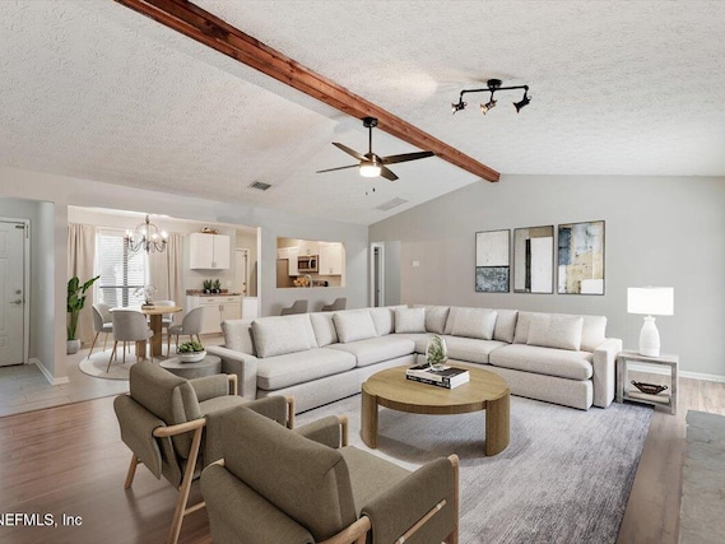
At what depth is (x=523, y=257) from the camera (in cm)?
675

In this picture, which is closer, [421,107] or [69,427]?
[69,427]

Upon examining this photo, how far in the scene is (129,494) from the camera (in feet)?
7.69

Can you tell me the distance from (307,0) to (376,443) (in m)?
3.05

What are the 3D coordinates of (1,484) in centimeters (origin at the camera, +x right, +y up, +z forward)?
(-227, -134, 243)

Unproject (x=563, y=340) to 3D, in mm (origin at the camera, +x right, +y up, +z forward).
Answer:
(2235, -767, 4530)

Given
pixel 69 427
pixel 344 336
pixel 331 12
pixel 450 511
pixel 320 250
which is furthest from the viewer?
pixel 320 250

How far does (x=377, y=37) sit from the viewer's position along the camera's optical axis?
8.97 ft

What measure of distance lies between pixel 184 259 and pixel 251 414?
7422 millimetres

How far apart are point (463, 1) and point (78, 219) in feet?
23.9

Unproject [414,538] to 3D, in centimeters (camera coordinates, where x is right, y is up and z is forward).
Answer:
(19, -98, 148)

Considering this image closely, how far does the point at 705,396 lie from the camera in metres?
4.47

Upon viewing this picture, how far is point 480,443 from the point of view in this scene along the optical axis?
10.4 feet

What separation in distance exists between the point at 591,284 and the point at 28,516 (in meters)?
6.65

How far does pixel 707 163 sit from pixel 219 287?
26.5 feet

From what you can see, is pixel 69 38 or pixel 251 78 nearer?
pixel 69 38

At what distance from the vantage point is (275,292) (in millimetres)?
7265

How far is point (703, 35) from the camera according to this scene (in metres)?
2.33

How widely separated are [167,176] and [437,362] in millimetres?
4112

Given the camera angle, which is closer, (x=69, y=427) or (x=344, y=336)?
(x=69, y=427)

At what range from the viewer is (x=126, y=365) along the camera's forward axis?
18.5 feet

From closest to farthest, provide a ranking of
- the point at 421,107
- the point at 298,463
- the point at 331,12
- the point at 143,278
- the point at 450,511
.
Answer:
the point at 298,463 → the point at 450,511 → the point at 331,12 → the point at 421,107 → the point at 143,278

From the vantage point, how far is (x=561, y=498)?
2407 mm
